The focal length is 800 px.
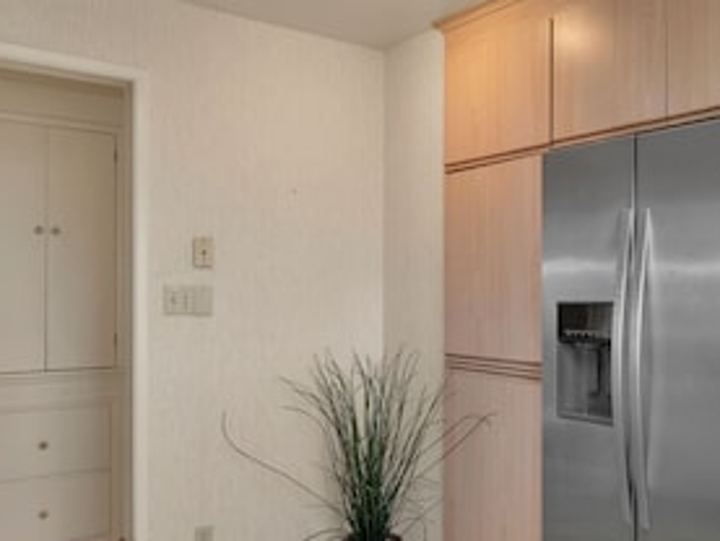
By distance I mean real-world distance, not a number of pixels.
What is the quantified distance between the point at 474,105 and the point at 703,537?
1.80 meters

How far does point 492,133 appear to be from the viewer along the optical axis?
3.04m

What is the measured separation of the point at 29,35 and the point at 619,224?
2.11m

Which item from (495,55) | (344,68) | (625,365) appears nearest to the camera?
(625,365)

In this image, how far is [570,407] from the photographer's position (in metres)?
2.65

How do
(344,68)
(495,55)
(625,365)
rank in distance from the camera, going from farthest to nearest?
1. (344,68)
2. (495,55)
3. (625,365)

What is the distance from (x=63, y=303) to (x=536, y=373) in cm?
241

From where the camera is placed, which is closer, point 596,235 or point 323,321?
point 596,235

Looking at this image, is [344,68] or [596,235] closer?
[596,235]

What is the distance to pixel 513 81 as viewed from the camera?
117 inches

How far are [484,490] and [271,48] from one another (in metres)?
2.02

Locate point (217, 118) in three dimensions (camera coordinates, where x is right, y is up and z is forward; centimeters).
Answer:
(-55, 60, 337)

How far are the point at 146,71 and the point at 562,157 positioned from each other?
161 cm

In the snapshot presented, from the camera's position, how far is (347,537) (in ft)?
11.0

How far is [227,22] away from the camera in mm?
3399

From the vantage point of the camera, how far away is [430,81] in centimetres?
346

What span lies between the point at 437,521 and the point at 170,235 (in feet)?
5.21

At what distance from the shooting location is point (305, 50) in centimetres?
358

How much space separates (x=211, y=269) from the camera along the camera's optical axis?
10.9 feet

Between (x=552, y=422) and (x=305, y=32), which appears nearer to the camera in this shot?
(x=552, y=422)

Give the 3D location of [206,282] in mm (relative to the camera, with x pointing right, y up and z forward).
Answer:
(-591, -55, 3311)

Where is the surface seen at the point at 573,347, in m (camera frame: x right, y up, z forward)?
(0.73, -0.26, 2.66)

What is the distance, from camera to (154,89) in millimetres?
3235
